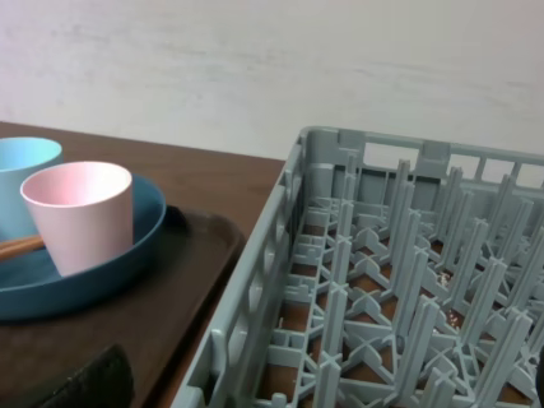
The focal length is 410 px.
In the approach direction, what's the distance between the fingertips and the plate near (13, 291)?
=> Something like 0.153 m.
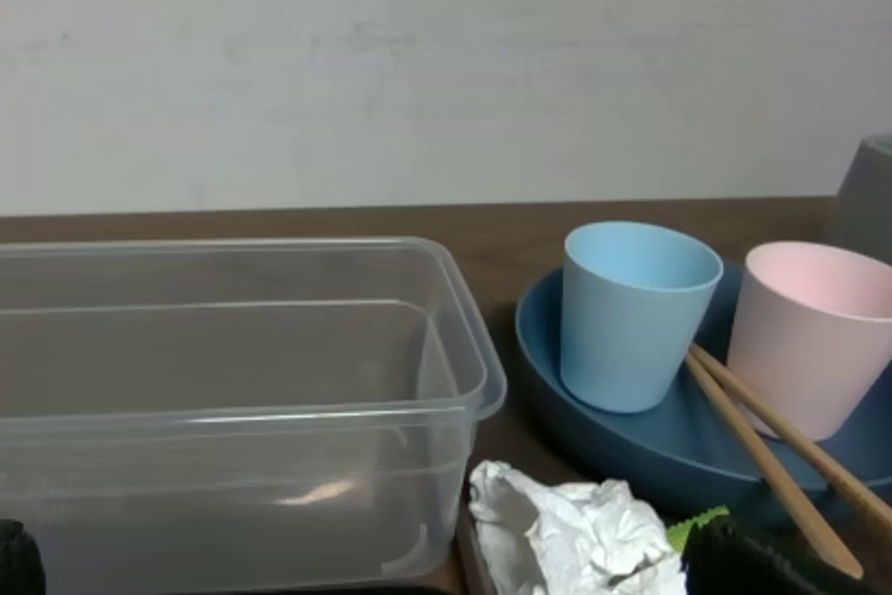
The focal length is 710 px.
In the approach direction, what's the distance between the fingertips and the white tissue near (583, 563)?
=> Something like 0.107 m.
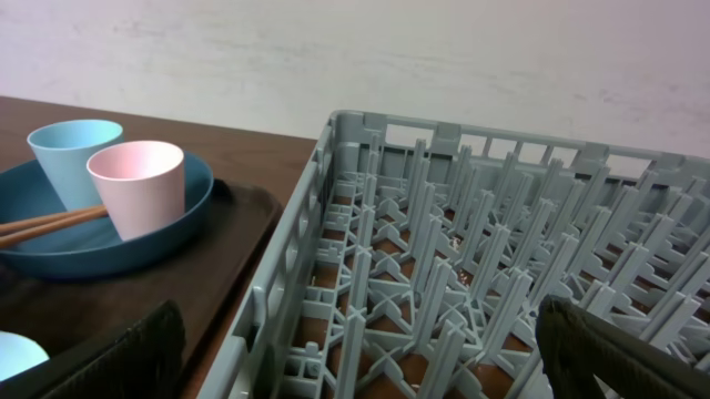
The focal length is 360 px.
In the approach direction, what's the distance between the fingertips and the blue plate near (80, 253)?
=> Something like 0.153 m.
